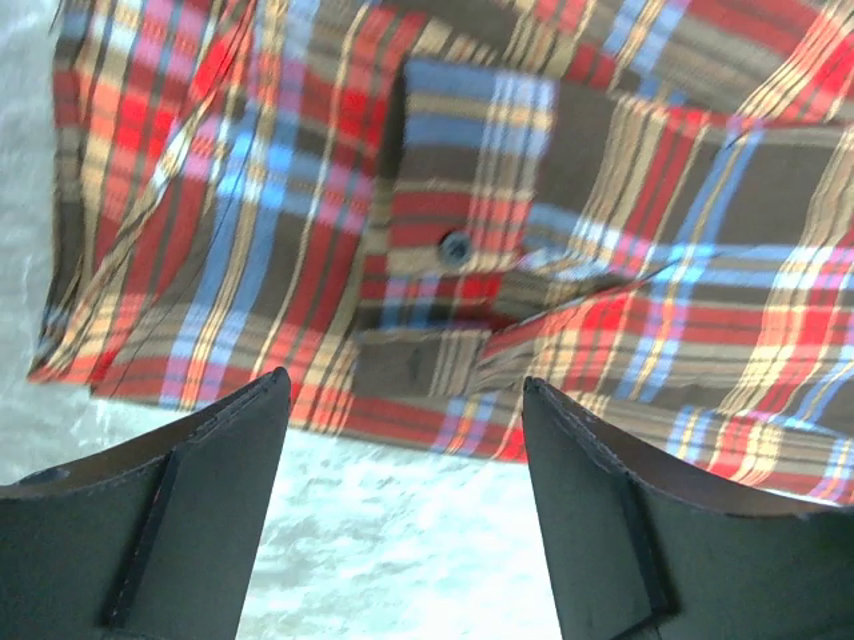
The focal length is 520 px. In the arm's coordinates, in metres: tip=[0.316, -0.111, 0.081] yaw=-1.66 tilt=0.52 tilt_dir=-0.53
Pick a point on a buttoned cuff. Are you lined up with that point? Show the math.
Buttoned cuff: pixel (454, 247)
Where the gripper would land: (373, 306)
Offset right in the image ≈ 0.028 m
Offset up in the image ≈ 0.027 m
Image right, in the arm's axes = (cos(yaw), sin(yaw)) = (cos(-1.66), sin(-1.66)) = (-0.089, -0.996)
Image up, in the arm's axes = (-sin(yaw), cos(yaw)) = (0.996, -0.089)
Move = offset right × image right + offset up × image up = 0.028 × (-0.089, -0.996) + 0.027 × (0.996, -0.089) = (0.024, -0.030) m
New position = tip + move = (0.316, -0.111) + (0.024, -0.030) = (0.340, -0.141) m
Length of the move = √(0.024² + (-0.030)²) = 0.038 m
Lined up (within 0.02 m)? 0.038 ≥ 0.02, so no
